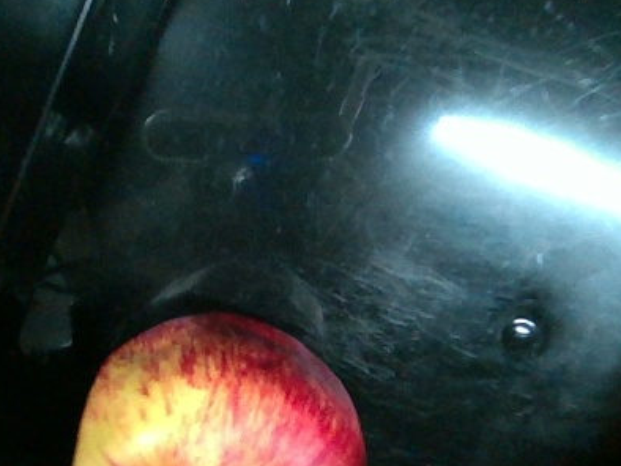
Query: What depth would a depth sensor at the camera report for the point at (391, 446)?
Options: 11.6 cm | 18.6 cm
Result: 18.6 cm
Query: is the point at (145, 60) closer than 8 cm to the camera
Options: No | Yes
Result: No
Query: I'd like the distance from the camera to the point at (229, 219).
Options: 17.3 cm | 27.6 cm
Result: 17.3 cm
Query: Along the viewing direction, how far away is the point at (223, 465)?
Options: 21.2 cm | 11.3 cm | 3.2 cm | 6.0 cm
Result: 11.3 cm
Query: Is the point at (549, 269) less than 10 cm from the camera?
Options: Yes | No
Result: No
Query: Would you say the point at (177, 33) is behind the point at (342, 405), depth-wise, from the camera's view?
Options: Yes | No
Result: Yes
